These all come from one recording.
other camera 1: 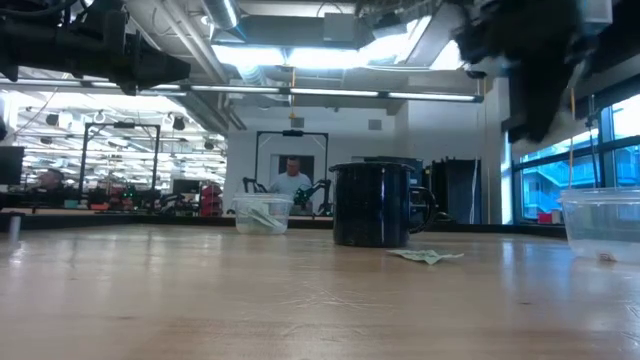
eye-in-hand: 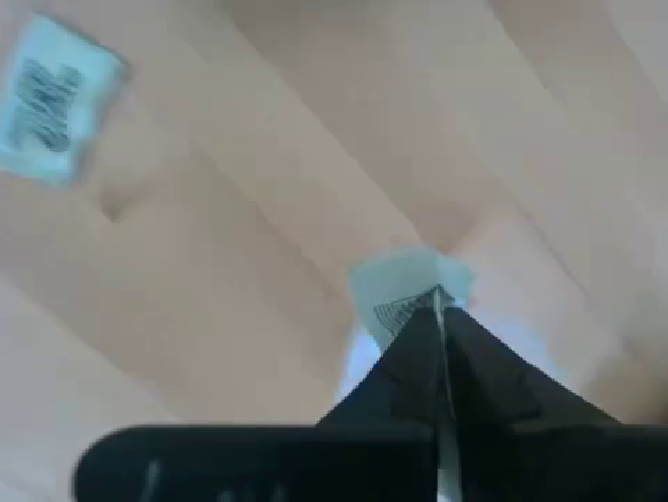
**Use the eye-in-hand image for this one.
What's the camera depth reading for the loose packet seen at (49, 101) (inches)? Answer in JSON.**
{"value_in": 6.9}

